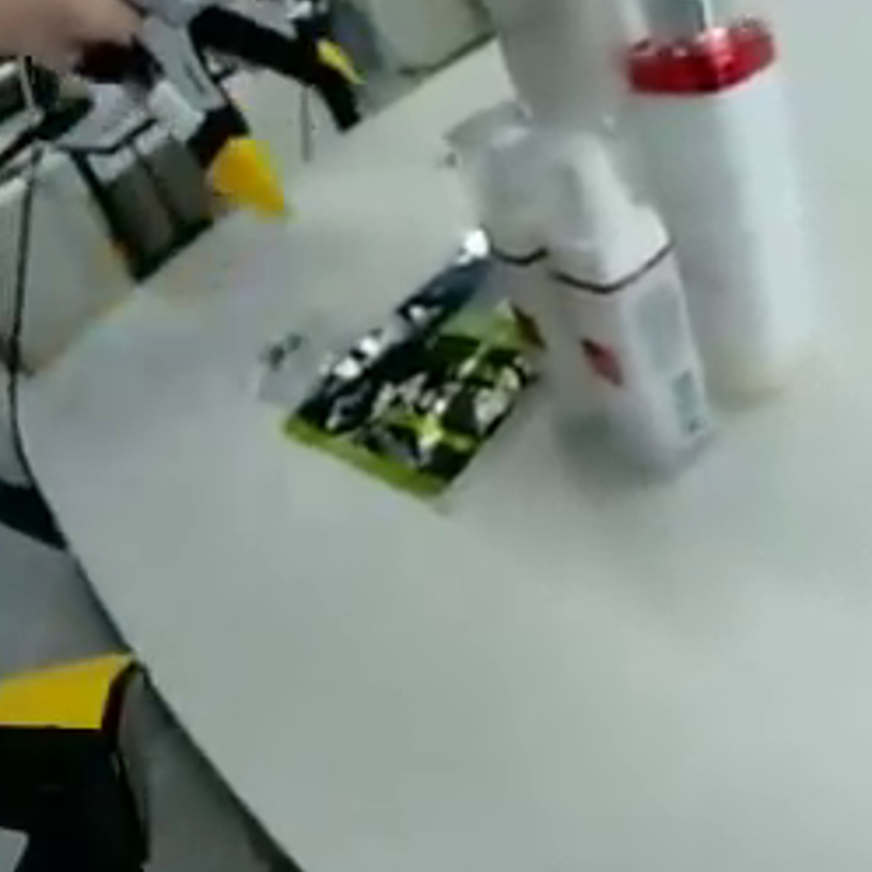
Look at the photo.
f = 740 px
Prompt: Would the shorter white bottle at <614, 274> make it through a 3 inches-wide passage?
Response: Yes.

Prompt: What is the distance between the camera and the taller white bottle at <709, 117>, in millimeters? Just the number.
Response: 195

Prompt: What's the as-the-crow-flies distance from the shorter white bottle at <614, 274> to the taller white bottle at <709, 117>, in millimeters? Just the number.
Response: 52

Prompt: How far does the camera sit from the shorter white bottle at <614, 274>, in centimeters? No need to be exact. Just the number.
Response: 20

